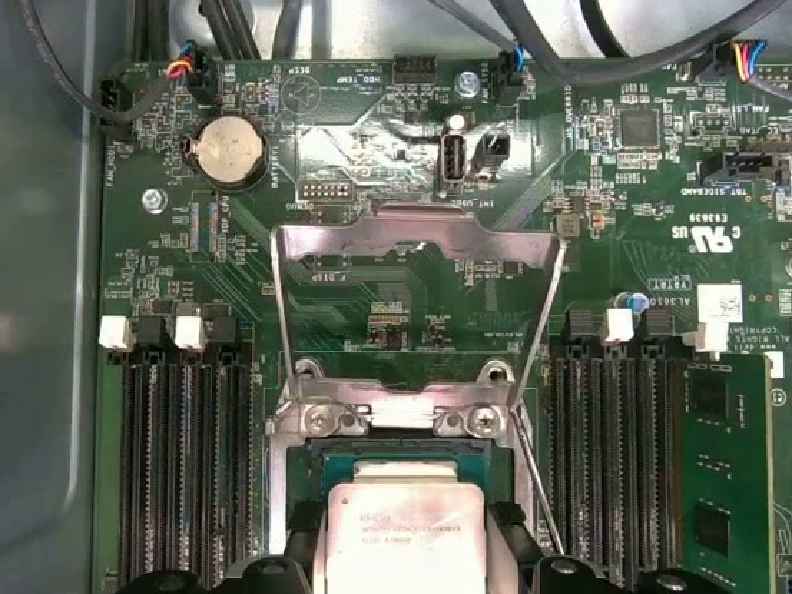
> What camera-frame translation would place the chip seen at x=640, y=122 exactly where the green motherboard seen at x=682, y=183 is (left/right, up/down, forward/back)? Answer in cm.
right 1 centimetre, down 2 centimetres, back 0 centimetres
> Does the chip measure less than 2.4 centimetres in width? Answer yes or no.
yes
